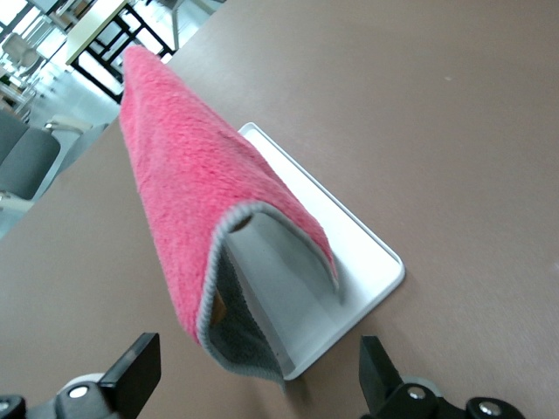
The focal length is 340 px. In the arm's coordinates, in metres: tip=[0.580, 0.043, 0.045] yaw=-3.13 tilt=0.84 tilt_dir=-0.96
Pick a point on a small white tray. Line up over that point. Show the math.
Small white tray: at (300, 313)
Spot straight below the gripper: (261, 341)
Error right in the picture ≈ -0.007 m, after correcting for the viewing angle (in raw pixels, the point is right of the landing spot)
Error up in the picture ≈ 0.027 m
Picture right, in the arm's axes = (cos(yaw), sin(yaw)) = (cos(-3.13), sin(-3.13)) = (-1.000, -0.012)
Picture up, in the arm's axes = (-sin(yaw), cos(yaw)) = (0.012, -1.000)
Move = error right × picture right + error up × picture up = -0.007 × (-1.000, -0.012) + 0.027 × (0.012, -1.000) = (0.007, -0.027) m
Target = tip + move = (0.580, 0.043) + (0.007, -0.027) = (0.587, 0.016) m
Length of the move = √(0.007² + (-0.027)²) = 0.028 m
Lined up to begin with (within 0.02 m)? 0.028 ≥ 0.02, so no
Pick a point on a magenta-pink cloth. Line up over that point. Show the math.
Magenta-pink cloth: at (198, 172)
Spot straight below the gripper: (261, 341)
Error right in the picture ≈ 0.028 m, after correcting for the viewing angle (in raw pixels, the point is left of the landing spot)
Error up in the picture ≈ 0.040 m
Picture right, in the arm's axes = (cos(yaw), sin(yaw)) = (cos(-3.13), sin(-3.13)) = (-1.000, -0.012)
Picture up, in the arm's axes = (-sin(yaw), cos(yaw)) = (0.012, -1.000)
Move = error right × picture right + error up × picture up = 0.028 × (-1.000, -0.012) + 0.040 × (0.012, -1.000) = (-0.028, -0.040) m
Target = tip + move = (0.580, 0.043) + (-0.028, -0.040) = (0.552, 0.003) m
Length of the move = √((-0.028)² + (-0.040)²) = 0.049 m
Lined up to begin with (within 0.02 m)? 0.049 ≥ 0.02, so no
